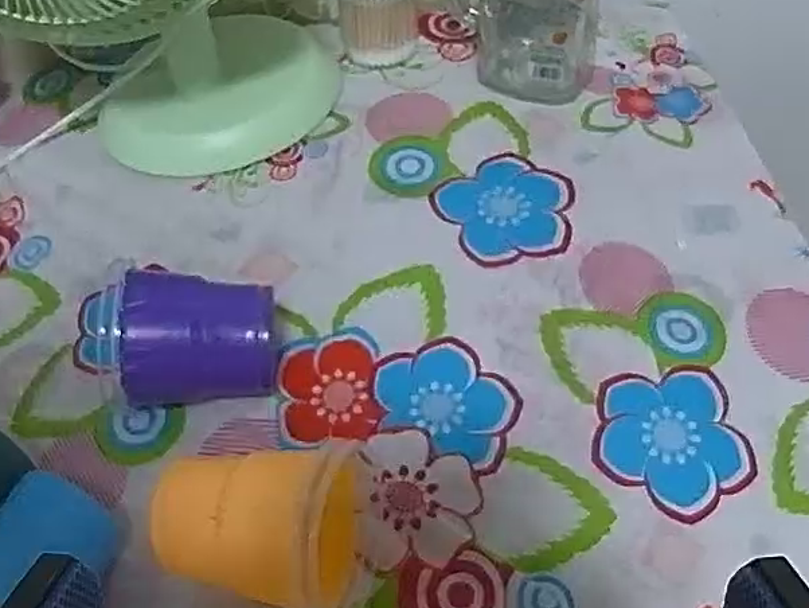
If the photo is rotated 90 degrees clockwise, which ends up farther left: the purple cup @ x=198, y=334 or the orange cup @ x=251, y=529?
the orange cup
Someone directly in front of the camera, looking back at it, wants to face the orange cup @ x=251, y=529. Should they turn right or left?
right
